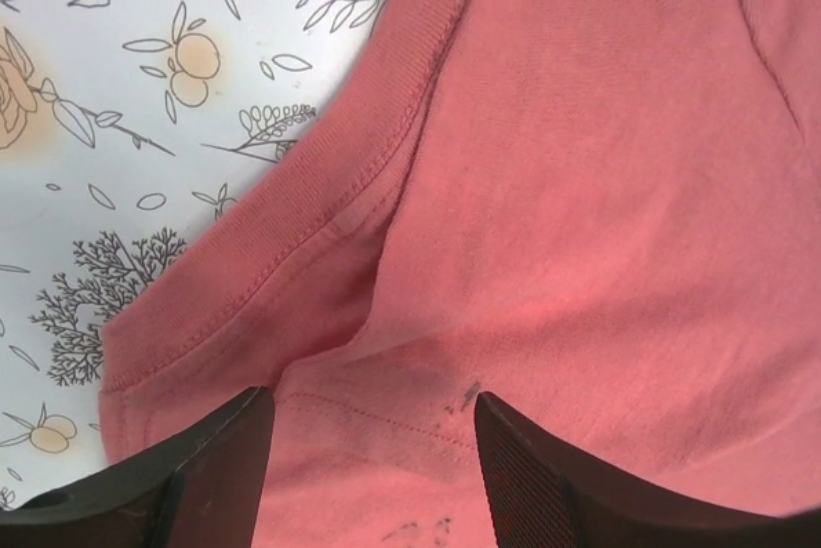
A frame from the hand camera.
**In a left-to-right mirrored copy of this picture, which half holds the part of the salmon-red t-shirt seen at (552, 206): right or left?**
left

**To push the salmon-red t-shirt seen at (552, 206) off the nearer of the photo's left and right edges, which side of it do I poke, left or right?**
left

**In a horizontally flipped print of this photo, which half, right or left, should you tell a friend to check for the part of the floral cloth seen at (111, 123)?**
right

